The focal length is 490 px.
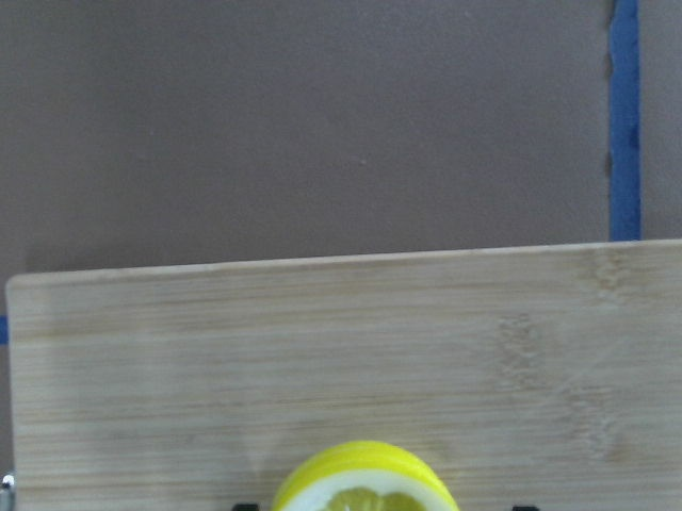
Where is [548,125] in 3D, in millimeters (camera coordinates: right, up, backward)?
(70, 44, -166)

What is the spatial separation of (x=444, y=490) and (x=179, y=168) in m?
0.132

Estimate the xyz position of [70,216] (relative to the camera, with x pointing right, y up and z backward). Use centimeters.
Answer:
(-9.4, 1.3, -17.1)

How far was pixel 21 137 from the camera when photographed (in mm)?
172

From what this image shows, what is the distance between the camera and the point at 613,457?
0.150 metres

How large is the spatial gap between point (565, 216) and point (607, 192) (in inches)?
0.65

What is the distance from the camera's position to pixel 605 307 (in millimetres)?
149

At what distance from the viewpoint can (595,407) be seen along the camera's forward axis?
0.150 meters

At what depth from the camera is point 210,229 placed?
0.557 ft

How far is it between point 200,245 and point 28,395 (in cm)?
7.0

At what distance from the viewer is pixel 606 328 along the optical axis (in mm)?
149

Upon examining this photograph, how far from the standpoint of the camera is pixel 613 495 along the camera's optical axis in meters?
0.150

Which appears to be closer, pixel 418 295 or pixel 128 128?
pixel 418 295

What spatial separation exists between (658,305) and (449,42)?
10.8cm

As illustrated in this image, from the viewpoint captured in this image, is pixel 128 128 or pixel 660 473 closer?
pixel 660 473

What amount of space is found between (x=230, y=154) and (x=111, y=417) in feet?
0.305

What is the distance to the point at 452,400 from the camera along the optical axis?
5.92 inches

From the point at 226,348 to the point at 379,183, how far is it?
0.074m

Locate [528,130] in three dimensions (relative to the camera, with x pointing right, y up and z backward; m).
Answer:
(0.063, 0.042, -0.167)

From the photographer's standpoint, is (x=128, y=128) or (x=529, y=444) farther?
(x=128, y=128)

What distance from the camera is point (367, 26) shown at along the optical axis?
16.9cm
